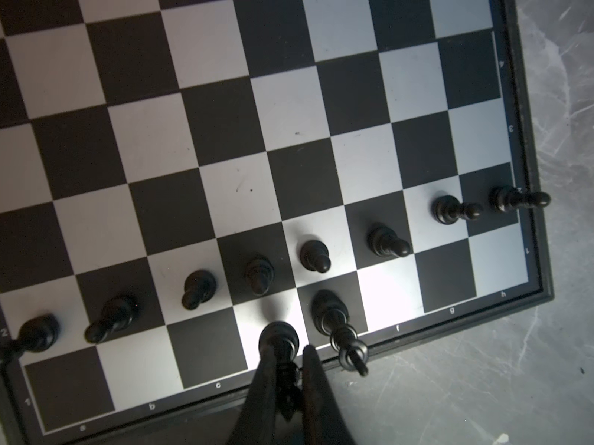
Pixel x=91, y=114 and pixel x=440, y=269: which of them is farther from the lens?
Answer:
pixel x=440, y=269
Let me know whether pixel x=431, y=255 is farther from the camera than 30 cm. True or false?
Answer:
false
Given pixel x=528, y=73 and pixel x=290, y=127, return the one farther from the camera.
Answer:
pixel x=528, y=73
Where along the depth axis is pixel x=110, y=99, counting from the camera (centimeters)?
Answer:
11.9 cm
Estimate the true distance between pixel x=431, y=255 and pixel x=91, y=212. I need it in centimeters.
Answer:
18.6 cm
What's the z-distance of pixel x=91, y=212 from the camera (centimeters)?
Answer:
12.2 cm
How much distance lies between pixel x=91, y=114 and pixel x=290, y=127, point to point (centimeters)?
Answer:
9.8 cm
